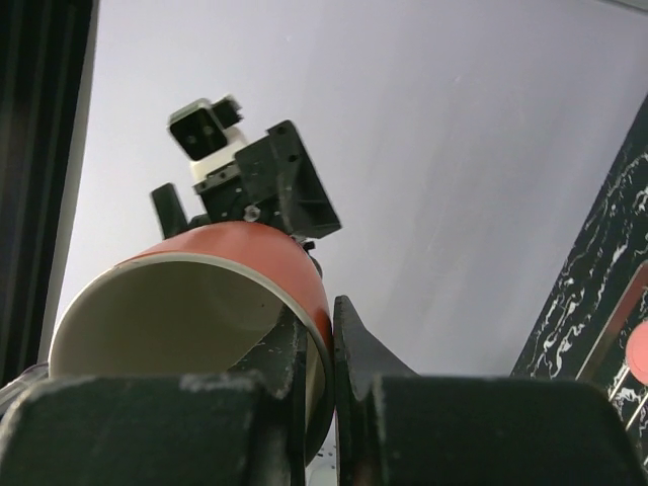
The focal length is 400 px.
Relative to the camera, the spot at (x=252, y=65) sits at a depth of twenty-eight inches.
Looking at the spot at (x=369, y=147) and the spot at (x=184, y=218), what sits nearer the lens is the spot at (x=184, y=218).
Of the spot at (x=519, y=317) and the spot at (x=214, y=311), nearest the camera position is the spot at (x=214, y=311).
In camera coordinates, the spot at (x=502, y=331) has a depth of thirty-one inches.
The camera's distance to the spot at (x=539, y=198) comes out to twenty-eight inches.
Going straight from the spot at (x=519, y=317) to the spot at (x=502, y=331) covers two inches.
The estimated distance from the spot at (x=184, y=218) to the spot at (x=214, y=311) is seven inches.
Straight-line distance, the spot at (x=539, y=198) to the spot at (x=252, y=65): twenty-three inches.
